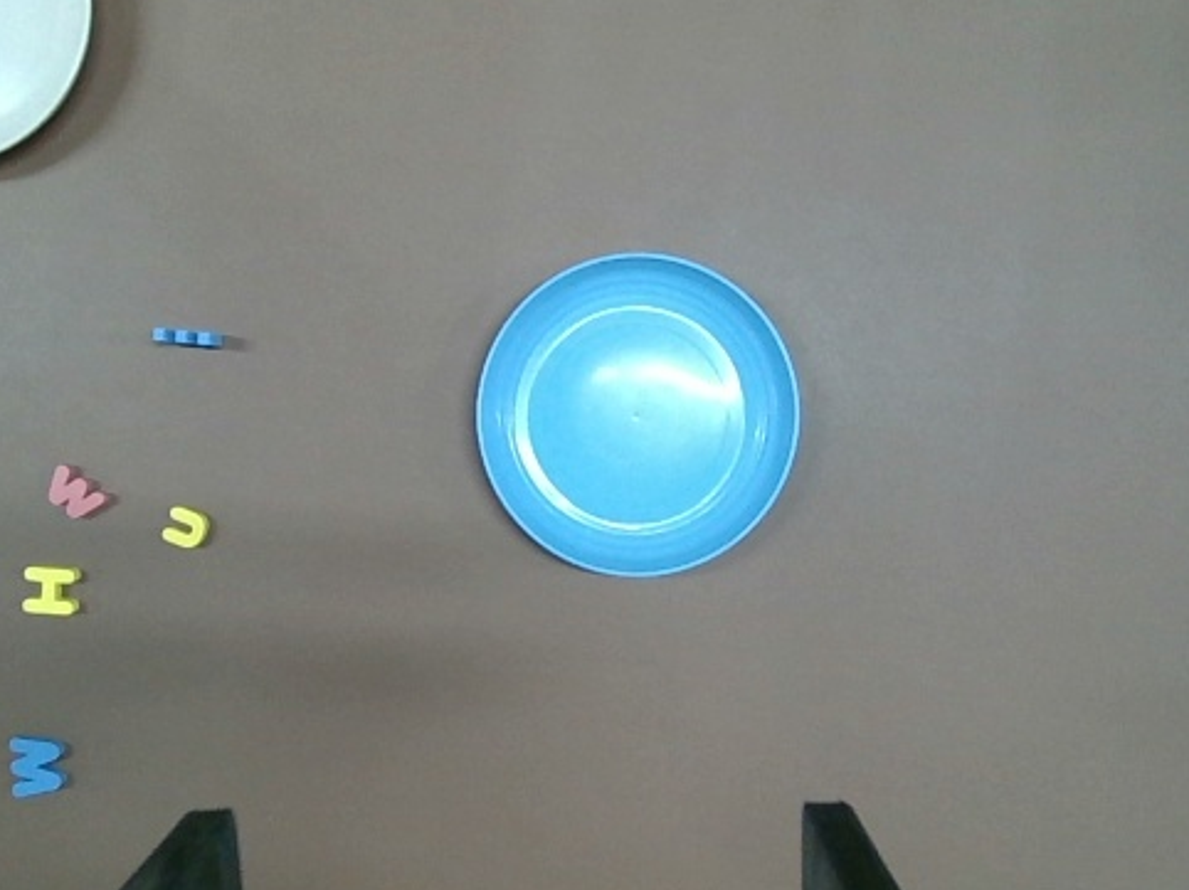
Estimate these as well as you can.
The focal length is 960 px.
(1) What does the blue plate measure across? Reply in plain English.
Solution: The width across the blue plate works out to 0.197 meters.
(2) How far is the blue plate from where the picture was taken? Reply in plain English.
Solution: The camera sees the blue plate at a depth of 0.601 meters.
